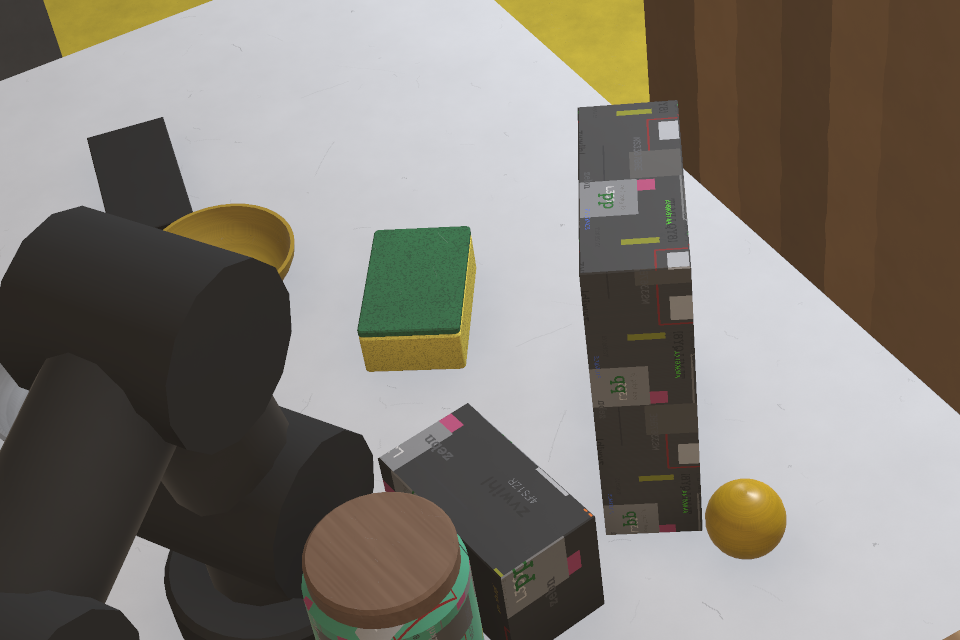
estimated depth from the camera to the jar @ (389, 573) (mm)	866
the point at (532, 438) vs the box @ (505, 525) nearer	box @ (505, 525)
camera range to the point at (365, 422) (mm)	1132
